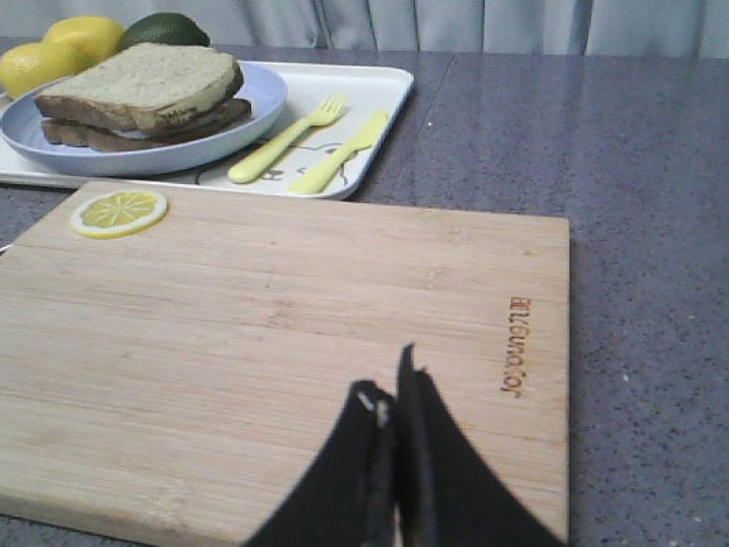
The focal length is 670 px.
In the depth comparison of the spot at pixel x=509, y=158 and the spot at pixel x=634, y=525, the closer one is the spot at pixel x=634, y=525.
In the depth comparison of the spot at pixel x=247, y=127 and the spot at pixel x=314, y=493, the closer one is the spot at pixel x=314, y=493.
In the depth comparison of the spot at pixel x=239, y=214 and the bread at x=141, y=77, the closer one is the spot at pixel x=239, y=214.
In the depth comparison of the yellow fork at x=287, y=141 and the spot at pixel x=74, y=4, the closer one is the yellow fork at x=287, y=141.
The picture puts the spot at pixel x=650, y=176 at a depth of 48 centimetres.
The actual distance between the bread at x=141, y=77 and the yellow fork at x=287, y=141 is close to 12 centimetres.
